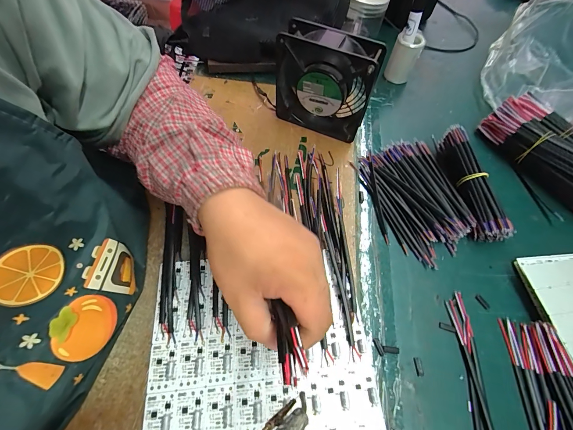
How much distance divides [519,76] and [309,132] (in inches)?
13.64

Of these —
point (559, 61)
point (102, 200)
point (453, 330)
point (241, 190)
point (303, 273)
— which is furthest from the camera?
point (559, 61)

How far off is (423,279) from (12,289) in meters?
0.36

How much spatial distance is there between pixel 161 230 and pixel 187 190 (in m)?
0.12

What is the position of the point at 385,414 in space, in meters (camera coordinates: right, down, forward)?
(0.089, 0.179, 0.248)

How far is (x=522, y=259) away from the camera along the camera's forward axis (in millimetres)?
312

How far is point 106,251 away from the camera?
0.24 m

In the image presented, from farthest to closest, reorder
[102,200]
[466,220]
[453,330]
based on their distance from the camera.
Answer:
[466,220], [453,330], [102,200]

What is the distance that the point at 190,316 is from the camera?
277 mm

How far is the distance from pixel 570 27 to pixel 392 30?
0.892 ft

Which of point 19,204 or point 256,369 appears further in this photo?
point 256,369

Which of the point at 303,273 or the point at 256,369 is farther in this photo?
the point at 256,369

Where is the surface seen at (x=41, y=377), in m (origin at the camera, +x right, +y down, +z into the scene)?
(-0.180, 0.119, 0.204)

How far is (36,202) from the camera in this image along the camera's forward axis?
0.19m

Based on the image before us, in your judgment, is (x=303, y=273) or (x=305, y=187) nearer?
(x=303, y=273)

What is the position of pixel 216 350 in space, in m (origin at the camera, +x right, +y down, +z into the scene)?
(-0.066, 0.128, 0.263)

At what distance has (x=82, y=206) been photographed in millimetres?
226

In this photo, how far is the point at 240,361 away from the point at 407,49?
1.541 feet

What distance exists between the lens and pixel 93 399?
0.24m

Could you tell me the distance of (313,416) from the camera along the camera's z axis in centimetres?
24.0

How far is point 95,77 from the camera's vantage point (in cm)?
24.0

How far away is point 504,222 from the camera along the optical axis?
310 mm

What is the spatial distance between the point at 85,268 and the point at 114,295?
0.04 m
